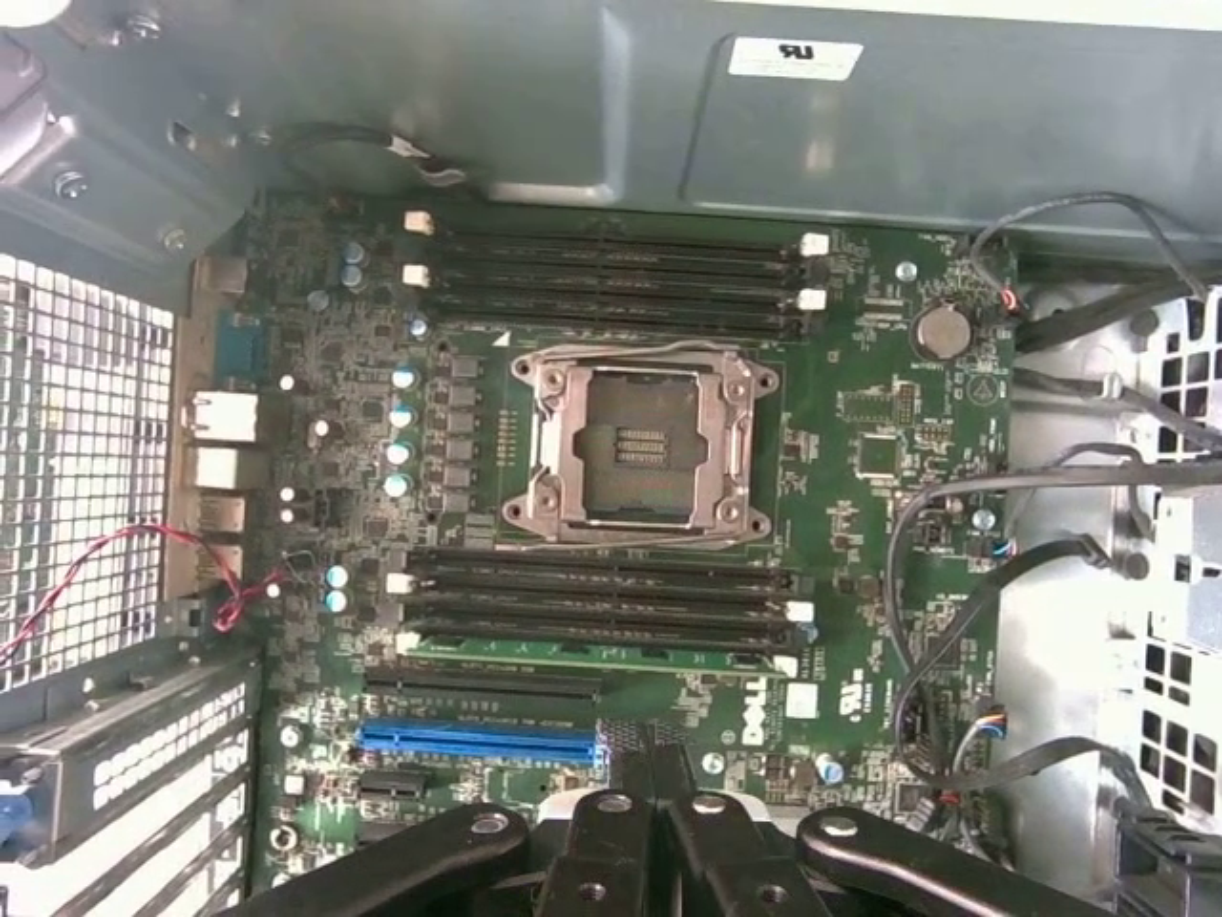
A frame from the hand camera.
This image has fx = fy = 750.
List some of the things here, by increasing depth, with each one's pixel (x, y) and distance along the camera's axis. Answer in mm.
- black cable: [1192, 472]; 222 mm
- black cable: [293, 142]; 245 mm
- black cable: [1209, 438]; 274 mm
- blue expansion slot: [382, 734]; 287 mm
- black cable: [976, 251]; 287 mm
- black RAM slot: [398, 784]; 288 mm
- black cable: [986, 593]; 288 mm
- black RAM slot: [470, 682]; 290 mm
- black RAM slot: [757, 581]; 291 mm
- green motherboard: [547, 484]; 292 mm
- black RAM slot: [474, 239]; 295 mm
- black RAM slot: [491, 306]; 296 mm
- black cable: [1068, 325]; 308 mm

